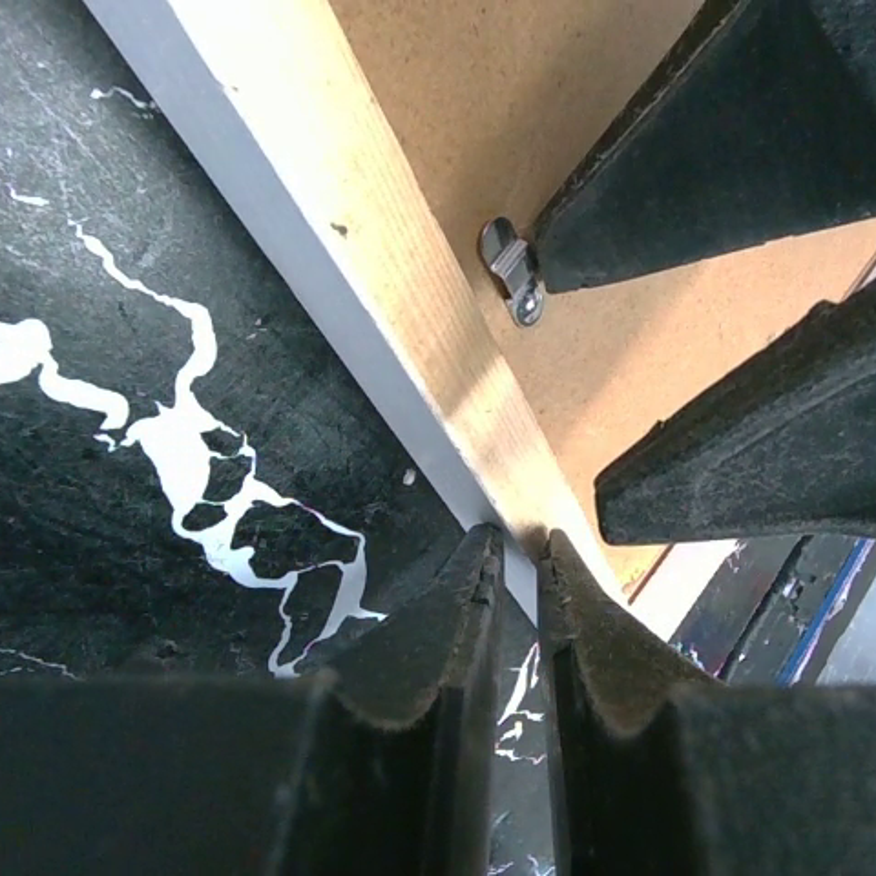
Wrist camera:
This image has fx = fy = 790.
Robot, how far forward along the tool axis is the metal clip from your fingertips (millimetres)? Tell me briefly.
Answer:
Something like 23 mm.
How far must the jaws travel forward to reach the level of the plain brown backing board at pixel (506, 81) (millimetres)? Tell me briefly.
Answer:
Around 34 mm to go.
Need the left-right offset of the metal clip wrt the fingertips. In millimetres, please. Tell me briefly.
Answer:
About 1 mm to the left, I think.
